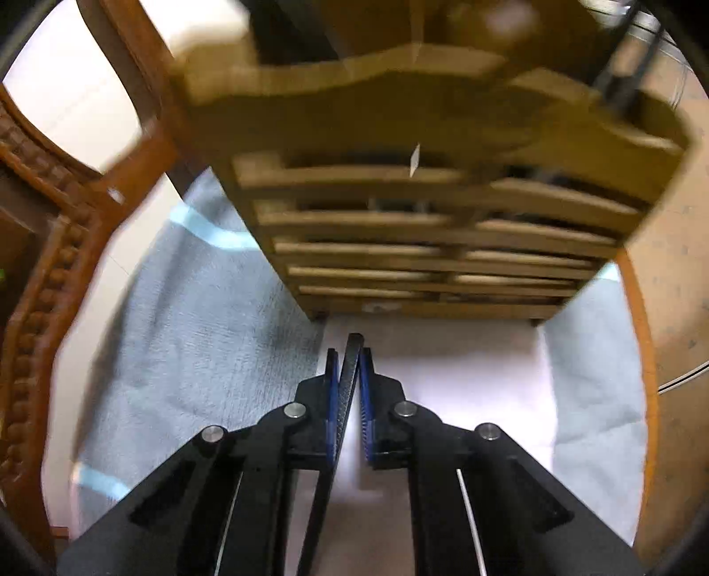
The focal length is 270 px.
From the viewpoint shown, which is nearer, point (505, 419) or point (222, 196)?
point (505, 419)

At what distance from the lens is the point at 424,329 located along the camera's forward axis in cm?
13.9

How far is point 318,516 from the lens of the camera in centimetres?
9.5

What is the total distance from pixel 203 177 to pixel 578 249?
24.2 cm

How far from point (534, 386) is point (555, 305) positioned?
4.5cm

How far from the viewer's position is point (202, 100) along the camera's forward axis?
0.147 feet

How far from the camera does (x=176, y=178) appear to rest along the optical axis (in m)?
0.166

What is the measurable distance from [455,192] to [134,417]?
0.210 m

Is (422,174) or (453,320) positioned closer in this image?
(422,174)

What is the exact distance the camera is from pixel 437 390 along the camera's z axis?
12.3 cm

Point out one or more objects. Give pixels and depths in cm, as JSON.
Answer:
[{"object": "holder", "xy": [421, 248], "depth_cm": 8.9}, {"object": "pale mat", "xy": [465, 377], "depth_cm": 12.4}, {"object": "grey-blue cloth", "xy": [190, 332], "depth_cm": 15.0}]

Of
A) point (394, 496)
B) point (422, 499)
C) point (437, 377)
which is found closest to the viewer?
point (422, 499)

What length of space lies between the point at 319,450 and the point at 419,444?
0.095 ft

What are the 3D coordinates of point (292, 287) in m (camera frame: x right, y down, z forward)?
(-0.025, -0.001, 0.117)

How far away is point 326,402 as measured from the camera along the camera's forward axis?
0.297 feet

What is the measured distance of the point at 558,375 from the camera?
0.114 m

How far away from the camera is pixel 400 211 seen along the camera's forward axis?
0.078 m

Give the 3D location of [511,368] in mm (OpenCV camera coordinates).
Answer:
(85, 42, 122)
